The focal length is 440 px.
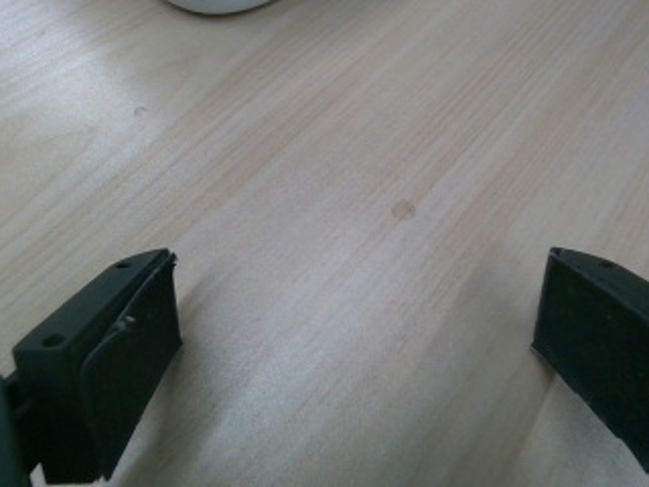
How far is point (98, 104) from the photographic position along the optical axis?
0.134 m

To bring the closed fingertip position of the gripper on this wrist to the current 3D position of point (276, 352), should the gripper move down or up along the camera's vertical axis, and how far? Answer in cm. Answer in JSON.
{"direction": "down", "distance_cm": 1.7}

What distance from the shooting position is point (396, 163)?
0.126 metres

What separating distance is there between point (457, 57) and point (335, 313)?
0.327 feet

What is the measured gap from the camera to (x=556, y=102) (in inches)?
5.50

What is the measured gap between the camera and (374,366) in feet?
0.325

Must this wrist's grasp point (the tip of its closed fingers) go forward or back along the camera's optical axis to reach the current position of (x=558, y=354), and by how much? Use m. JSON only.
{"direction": "back", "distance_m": 0.025}

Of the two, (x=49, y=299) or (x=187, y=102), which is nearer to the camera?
(x=49, y=299)

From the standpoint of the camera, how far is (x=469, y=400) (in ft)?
0.315

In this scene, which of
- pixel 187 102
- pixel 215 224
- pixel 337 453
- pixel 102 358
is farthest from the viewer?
pixel 187 102

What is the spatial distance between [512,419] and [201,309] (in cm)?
7.3

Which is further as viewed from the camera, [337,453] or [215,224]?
[215,224]

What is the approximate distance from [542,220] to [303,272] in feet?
0.215

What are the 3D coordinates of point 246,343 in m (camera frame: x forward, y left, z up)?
(0.101, 0.018, -0.023)

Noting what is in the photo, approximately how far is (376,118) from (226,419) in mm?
93

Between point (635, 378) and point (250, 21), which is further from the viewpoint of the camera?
point (250, 21)

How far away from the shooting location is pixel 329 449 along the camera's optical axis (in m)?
0.091

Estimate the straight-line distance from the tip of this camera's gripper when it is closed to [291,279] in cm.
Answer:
1.6

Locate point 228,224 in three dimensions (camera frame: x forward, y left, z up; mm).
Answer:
(115, 25, 5)

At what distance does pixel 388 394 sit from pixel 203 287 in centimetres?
5.0

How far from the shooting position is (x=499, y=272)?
0.364ft

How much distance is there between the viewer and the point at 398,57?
0.483 ft

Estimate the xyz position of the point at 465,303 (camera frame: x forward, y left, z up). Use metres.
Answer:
(0.107, -0.034, -0.014)

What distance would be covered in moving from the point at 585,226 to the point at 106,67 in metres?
0.152

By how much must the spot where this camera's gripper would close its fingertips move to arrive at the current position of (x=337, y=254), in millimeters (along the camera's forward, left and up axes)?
(-2, 4, 5)

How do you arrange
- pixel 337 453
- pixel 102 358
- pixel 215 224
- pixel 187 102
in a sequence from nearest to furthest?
pixel 102 358 < pixel 337 453 < pixel 215 224 < pixel 187 102

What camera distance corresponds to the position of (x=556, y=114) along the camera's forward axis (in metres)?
0.137
